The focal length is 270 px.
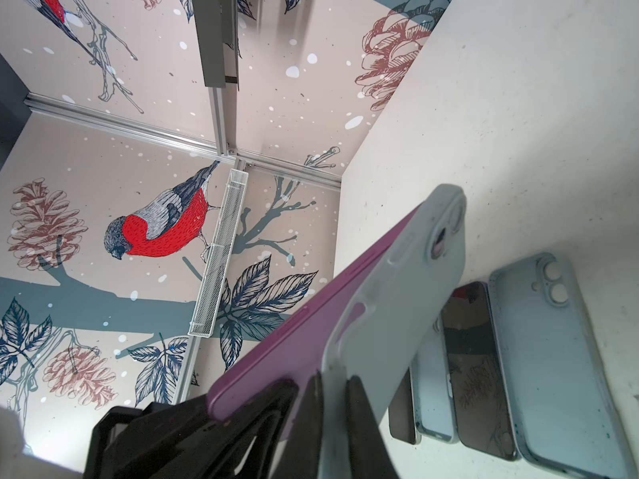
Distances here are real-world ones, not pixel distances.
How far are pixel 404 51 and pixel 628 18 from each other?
0.42 meters

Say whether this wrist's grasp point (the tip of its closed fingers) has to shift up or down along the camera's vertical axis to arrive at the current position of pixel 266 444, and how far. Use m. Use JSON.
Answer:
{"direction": "down", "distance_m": 0.045}

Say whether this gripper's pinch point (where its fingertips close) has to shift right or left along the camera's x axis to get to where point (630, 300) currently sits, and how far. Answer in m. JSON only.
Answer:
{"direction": "right", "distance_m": 0.200}

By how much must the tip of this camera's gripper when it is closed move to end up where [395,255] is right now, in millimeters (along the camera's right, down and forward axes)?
(30, -42, 23)

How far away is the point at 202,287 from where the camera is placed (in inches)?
31.31

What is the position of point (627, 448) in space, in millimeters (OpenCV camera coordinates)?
(190, 120, 156)

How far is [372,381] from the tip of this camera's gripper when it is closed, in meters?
0.03

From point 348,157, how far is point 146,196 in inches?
24.97

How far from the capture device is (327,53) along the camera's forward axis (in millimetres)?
588

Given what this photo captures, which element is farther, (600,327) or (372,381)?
(600,327)

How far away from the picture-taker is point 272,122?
0.80 m

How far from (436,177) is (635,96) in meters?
0.23

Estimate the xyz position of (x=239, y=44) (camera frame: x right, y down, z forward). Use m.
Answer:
(-0.175, -0.407, 0.605)

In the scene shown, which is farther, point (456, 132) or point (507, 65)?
point (456, 132)

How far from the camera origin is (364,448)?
6.4 centimetres

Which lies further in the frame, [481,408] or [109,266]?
[109,266]

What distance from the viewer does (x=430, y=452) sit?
1.041ft

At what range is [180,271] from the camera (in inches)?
32.02

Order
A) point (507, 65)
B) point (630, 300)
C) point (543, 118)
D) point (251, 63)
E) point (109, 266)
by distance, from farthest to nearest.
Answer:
1. point (109, 266)
2. point (251, 63)
3. point (507, 65)
4. point (543, 118)
5. point (630, 300)

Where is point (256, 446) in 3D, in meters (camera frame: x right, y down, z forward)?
(-0.031, 0.097, 0.138)

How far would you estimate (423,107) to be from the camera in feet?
1.55

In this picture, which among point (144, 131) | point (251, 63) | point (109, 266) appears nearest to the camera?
point (251, 63)

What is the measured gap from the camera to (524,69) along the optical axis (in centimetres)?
27.5

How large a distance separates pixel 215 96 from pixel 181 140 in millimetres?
281

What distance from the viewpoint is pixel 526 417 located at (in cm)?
21.6

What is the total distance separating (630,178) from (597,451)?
17.5cm

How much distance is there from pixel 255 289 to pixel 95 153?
0.60 meters
